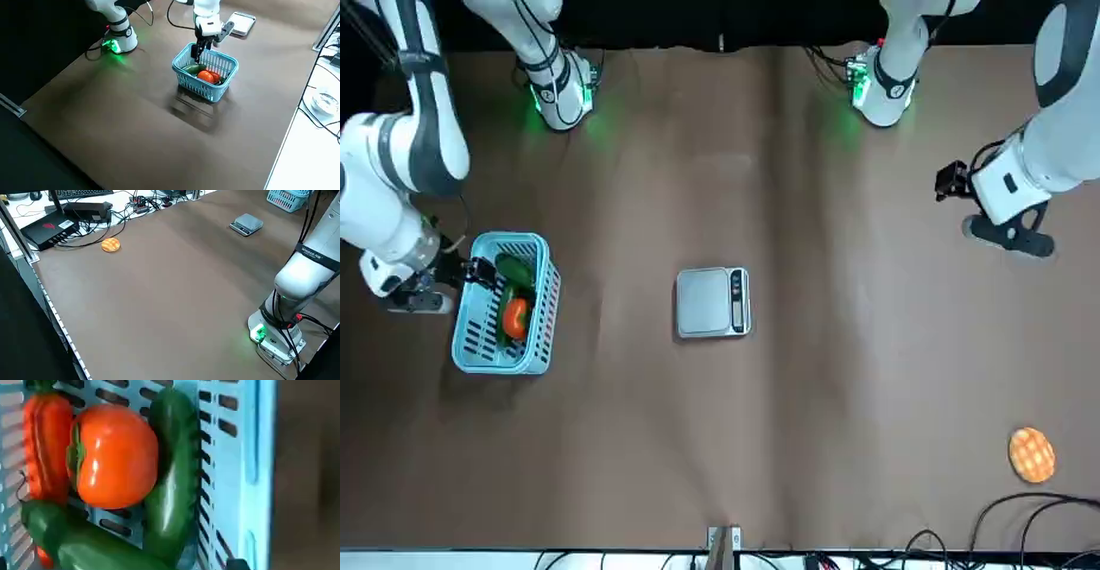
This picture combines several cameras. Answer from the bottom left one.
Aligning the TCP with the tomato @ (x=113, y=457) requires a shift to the left.
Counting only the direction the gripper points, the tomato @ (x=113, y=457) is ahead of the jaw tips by 5 in.
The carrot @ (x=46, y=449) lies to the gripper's left.
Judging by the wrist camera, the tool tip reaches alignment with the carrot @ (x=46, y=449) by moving up.
